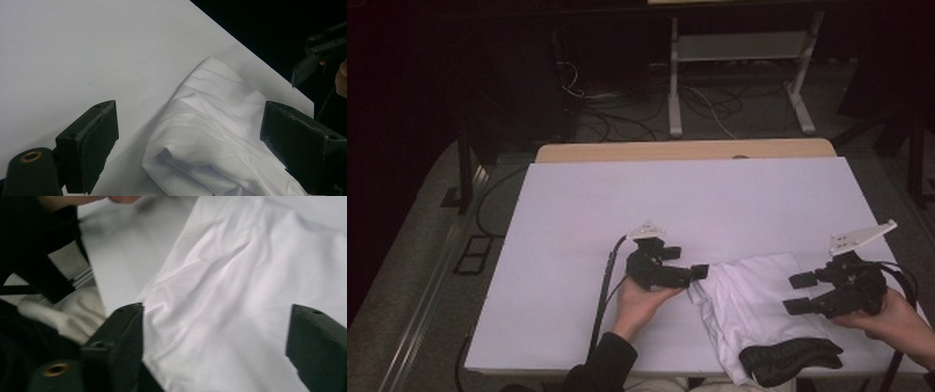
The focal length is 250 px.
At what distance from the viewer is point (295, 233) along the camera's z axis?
0.601ft

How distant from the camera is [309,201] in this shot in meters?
0.21

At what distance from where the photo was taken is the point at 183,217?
0.28 metres

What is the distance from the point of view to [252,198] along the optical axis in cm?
20.1

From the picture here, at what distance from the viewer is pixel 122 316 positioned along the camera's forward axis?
0.286 ft

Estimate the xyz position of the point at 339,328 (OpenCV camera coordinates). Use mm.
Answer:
(52, 11, 72)

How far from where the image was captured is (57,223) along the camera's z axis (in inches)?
12.20

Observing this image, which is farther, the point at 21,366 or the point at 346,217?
the point at 21,366

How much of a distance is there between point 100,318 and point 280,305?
0.873 ft

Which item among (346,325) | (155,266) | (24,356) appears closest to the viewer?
(346,325)

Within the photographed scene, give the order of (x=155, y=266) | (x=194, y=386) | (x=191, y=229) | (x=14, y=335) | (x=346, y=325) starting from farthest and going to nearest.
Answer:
(x=14, y=335), (x=155, y=266), (x=191, y=229), (x=194, y=386), (x=346, y=325)

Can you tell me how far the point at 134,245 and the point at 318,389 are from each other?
9.90 inches

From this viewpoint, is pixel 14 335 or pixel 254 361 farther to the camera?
pixel 14 335

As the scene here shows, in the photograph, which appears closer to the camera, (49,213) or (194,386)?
(194,386)

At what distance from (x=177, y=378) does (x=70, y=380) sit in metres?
0.13

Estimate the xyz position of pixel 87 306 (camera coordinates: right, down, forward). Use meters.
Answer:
(-0.127, 0.019, 0.378)

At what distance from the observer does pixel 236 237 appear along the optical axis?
7.71 inches

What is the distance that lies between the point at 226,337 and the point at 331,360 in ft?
0.39

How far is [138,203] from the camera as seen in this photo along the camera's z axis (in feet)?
1.09

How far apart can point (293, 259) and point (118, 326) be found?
6.00 inches

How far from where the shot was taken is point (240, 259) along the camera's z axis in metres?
0.19

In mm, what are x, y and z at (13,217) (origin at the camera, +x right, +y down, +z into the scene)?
(-179, -85, 291)

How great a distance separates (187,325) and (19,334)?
244 mm
